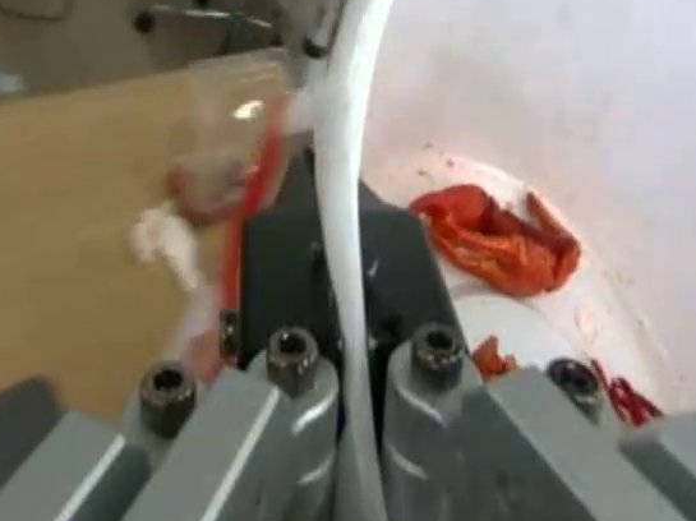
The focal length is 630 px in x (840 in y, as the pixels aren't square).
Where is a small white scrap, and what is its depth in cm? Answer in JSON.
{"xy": [161, 233], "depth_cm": 67.2}
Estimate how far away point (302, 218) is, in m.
0.128
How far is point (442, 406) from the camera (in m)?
0.093
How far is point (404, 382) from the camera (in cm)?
9.6
